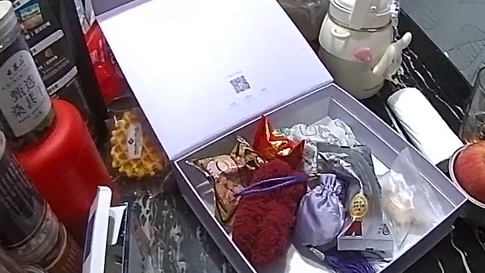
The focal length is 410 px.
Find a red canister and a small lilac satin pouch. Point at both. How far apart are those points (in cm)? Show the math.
Red canister: at (62, 161), depth ~ 31.3 cm
Small lilac satin pouch: at (324, 210), depth ~ 39.2 cm
Difference in the image plane ~ 23.6 cm
Depth difference = 39.2 - 31.3 = 7.9 cm
Total distance = sqrt(difference in the image plane**2 + depth difference**2) = sqrt(23.6**2 + 7.9**2) = 24.9 cm
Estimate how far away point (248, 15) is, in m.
0.484
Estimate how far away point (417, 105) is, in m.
0.520
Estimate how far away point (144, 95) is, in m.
0.421
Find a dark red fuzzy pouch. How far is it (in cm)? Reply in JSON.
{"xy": [264, 217], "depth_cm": 37.3}
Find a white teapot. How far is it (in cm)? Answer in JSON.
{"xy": [360, 41], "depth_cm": 47.4}
